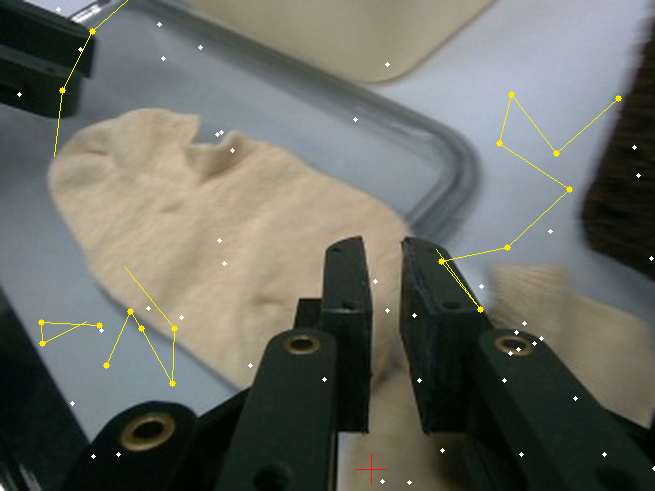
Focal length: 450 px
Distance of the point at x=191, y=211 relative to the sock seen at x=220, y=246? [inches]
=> 0.9 in
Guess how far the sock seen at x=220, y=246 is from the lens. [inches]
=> 6.5 in
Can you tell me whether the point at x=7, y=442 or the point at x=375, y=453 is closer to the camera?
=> the point at x=375, y=453
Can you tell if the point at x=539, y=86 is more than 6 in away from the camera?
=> yes
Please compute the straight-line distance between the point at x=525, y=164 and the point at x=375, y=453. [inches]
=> 4.9 in
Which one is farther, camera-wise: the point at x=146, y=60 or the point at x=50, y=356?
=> the point at x=146, y=60
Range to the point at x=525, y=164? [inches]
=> 6.7 in
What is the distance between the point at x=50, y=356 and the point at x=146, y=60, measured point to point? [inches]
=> 7.2 in
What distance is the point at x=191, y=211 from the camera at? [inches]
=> 6.9 in
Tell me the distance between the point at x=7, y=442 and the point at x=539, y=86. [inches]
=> 9.6 in
